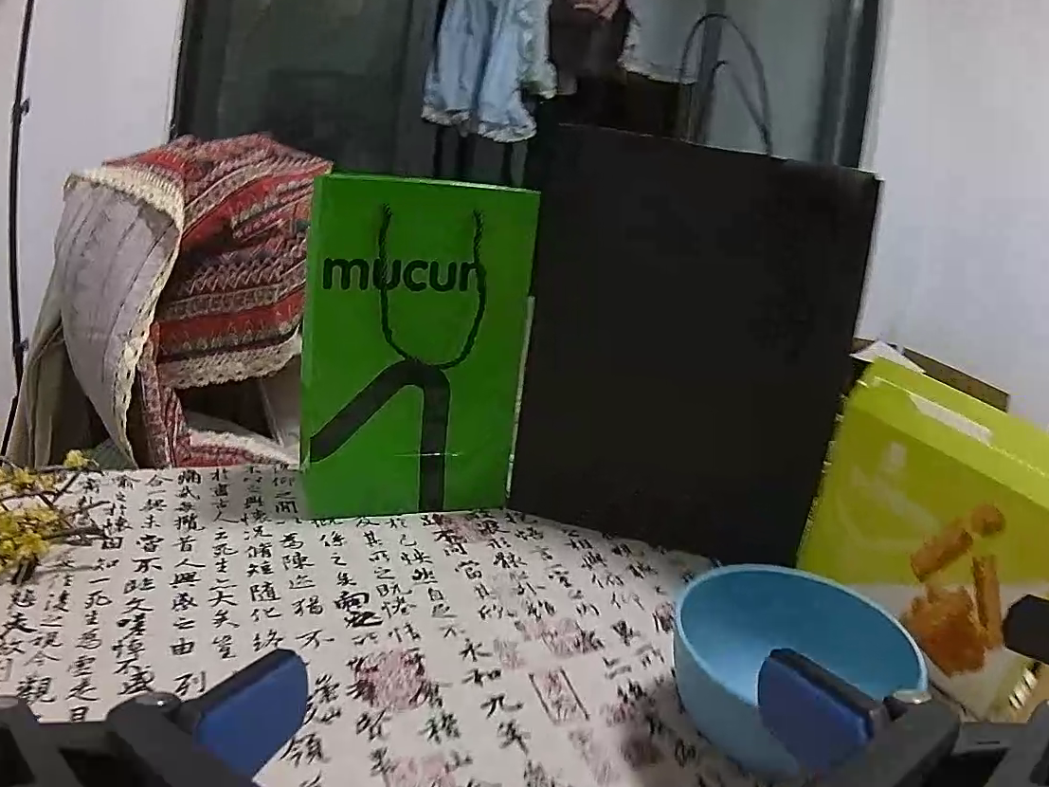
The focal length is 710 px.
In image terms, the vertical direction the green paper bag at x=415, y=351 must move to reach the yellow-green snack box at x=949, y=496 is down.
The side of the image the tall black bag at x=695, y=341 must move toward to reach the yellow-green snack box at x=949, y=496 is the right.
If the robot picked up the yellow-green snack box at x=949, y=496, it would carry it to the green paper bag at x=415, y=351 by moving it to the left in the frame.
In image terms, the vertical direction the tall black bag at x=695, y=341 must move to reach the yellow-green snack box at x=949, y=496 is down.
